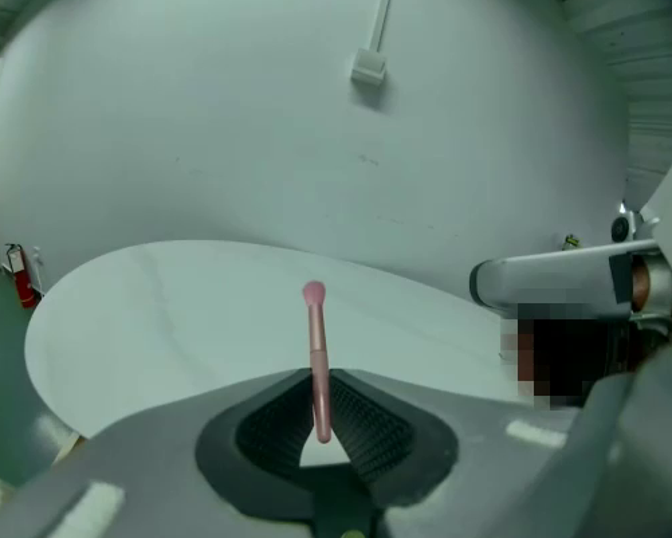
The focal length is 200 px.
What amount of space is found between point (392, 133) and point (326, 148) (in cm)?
19.9

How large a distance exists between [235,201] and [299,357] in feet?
1.673

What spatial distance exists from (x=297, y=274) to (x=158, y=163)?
1.940 feet

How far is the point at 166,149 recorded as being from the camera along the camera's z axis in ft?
1.492

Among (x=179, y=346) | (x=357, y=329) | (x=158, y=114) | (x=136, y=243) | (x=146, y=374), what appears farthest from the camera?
(x=136, y=243)

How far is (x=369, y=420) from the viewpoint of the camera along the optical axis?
0.072m

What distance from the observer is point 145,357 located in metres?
0.157

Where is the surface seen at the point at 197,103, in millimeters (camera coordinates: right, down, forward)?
(-399, -497, 419)

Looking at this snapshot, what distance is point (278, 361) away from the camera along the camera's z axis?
0.738ft

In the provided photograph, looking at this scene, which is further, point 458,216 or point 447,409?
point 458,216

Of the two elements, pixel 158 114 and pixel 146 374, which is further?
pixel 158 114

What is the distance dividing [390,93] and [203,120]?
0.557 meters

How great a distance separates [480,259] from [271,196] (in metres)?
0.786

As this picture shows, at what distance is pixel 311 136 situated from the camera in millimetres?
504

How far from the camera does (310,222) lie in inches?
23.46

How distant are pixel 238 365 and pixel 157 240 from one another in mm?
659

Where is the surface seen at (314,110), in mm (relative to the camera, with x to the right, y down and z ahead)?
(-52, -442, 477)

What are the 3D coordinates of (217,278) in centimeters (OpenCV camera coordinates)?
(-22.6, 1.8, 35.0)

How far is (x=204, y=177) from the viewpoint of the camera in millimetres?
508

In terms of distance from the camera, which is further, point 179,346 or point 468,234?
point 468,234

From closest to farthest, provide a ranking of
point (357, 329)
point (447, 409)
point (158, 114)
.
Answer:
point (447, 409) → point (357, 329) → point (158, 114)

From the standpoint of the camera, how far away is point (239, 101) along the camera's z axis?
438 millimetres

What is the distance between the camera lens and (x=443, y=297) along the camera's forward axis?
589mm
